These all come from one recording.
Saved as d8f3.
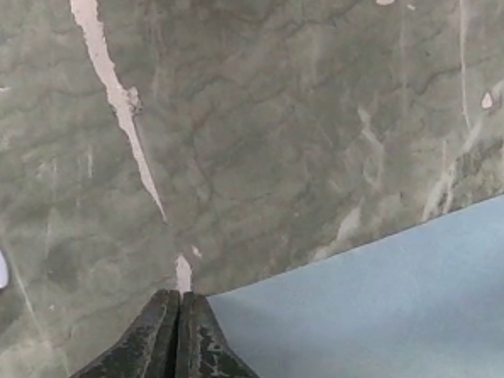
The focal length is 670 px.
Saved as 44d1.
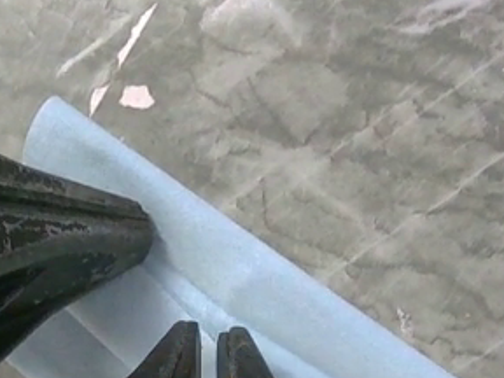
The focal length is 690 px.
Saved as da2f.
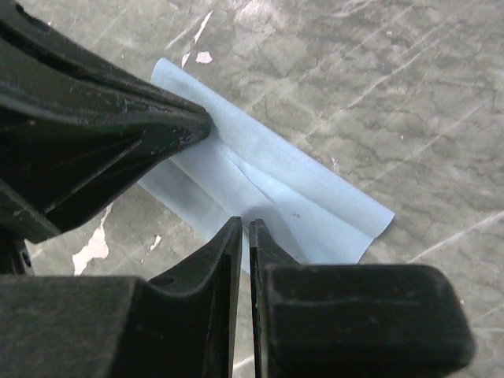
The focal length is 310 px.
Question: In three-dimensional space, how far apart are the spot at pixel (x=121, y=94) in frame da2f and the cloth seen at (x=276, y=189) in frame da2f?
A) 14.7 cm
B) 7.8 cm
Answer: B

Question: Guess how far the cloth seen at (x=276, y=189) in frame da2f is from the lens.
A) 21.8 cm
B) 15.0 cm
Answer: B

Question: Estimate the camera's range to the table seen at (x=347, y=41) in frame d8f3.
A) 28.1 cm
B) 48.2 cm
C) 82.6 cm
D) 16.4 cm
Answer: D

